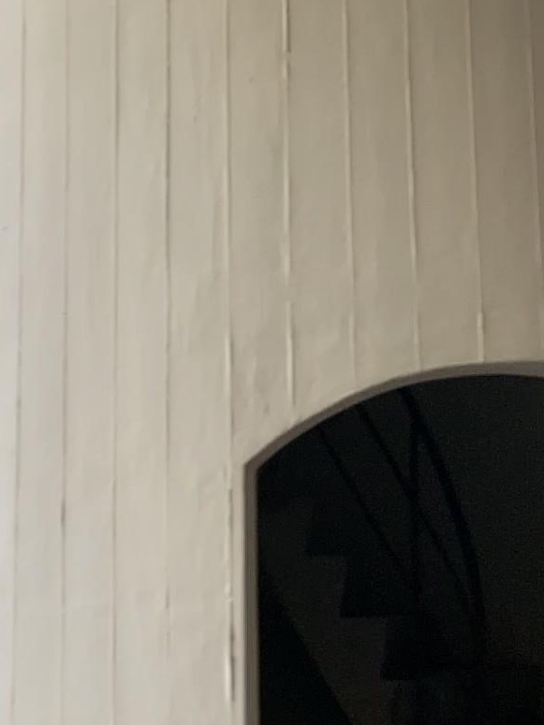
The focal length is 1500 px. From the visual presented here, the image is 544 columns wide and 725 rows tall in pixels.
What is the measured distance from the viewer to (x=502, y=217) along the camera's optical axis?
9.64ft

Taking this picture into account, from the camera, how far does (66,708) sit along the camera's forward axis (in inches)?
115

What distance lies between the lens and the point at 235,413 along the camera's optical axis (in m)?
2.88

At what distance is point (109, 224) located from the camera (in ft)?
9.97

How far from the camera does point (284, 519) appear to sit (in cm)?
466

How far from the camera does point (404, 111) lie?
296 cm

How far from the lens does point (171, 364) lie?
2.94 meters

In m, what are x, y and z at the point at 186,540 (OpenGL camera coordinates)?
(-0.16, -0.34, -2.88)

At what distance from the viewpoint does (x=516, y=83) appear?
9.80 feet

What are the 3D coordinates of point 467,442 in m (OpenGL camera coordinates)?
(0.63, -0.26, -4.87)

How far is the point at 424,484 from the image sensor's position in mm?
4602
